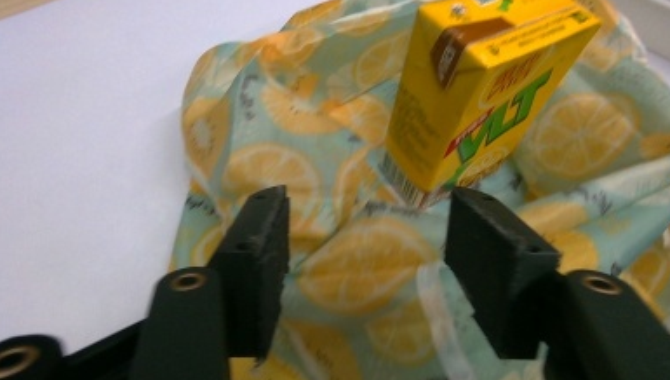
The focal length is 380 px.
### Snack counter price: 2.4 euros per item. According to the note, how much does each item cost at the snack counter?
2.4 euros

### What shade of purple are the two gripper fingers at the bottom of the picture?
Not purple; they're black.

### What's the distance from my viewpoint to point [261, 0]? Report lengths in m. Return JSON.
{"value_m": 0.322}

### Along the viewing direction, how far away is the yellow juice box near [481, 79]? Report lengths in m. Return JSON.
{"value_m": 0.137}

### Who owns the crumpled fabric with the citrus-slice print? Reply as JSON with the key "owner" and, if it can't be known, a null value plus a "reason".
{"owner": null, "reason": "The photo can't show who owns the fabric."}

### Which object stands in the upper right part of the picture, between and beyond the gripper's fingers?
It is a yellow drink carton with green and red lettering.

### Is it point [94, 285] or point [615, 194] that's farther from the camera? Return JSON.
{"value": "point [94, 285]"}

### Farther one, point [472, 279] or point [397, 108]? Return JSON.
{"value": "point [397, 108]"}

